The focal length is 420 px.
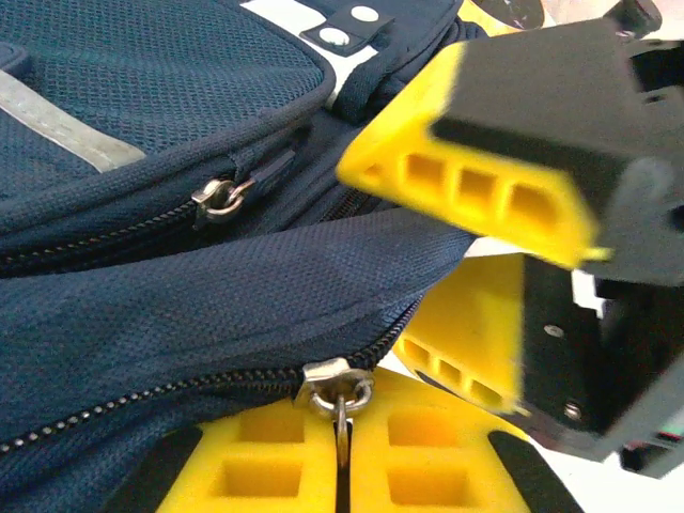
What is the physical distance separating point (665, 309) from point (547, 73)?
0.055 m

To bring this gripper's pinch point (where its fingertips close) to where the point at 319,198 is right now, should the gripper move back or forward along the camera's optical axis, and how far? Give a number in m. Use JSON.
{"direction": "forward", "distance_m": 0.027}

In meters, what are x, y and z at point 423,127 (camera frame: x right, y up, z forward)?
(0.016, 0.024, 0.078)

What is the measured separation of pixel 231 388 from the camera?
7.5 cm

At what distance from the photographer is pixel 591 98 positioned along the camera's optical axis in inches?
2.84

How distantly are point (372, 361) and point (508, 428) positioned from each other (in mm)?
27

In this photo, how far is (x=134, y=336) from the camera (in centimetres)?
6.8

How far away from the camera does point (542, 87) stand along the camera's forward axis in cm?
7.7

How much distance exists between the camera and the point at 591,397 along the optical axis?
113mm

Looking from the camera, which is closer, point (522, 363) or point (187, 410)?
point (187, 410)

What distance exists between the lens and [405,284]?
0.272 feet

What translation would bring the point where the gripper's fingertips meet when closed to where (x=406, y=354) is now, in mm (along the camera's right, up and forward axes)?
(21, -4, 45)

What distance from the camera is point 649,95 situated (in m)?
0.077

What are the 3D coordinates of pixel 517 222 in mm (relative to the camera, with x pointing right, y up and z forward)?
(32, 6, 76)

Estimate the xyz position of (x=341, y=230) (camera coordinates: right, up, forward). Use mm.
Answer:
(0, 5, 84)

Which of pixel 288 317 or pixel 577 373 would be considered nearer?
pixel 288 317

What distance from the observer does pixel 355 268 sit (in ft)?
0.259

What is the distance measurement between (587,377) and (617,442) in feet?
0.059

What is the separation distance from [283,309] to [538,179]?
48 millimetres

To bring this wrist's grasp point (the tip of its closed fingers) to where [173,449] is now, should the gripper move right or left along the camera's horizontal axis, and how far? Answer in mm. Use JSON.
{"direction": "left", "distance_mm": 25}

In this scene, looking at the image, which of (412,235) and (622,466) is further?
(622,466)

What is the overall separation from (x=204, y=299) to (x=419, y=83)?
64 mm

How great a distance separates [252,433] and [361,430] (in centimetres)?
1.9

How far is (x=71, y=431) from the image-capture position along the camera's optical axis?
6.6 cm

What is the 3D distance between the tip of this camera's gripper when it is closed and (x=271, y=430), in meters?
0.028
